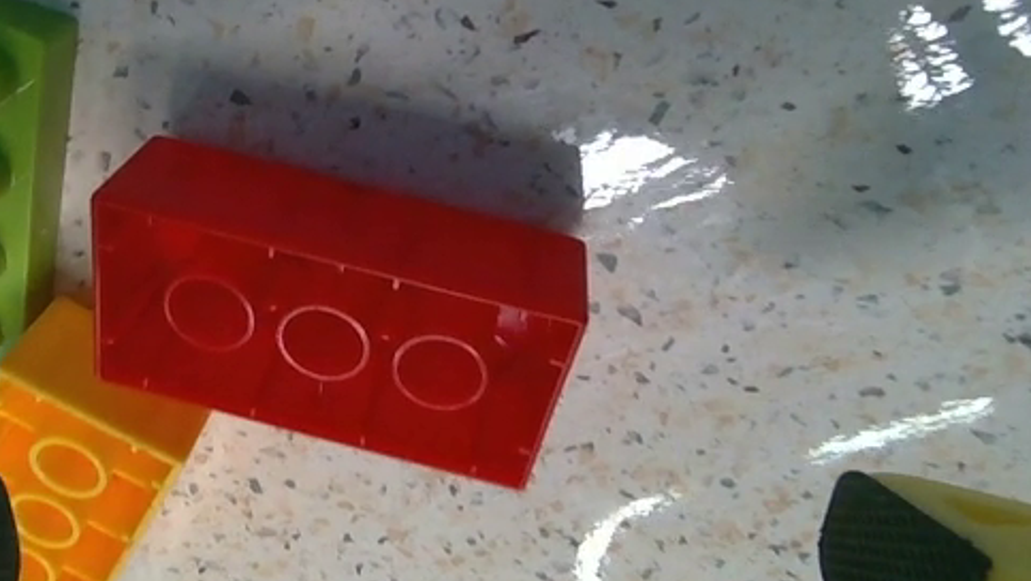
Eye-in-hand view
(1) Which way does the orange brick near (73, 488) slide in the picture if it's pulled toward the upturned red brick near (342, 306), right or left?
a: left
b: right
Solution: b
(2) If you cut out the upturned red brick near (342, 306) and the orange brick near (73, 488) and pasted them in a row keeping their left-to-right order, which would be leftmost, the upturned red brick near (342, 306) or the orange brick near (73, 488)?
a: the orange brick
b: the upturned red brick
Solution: a
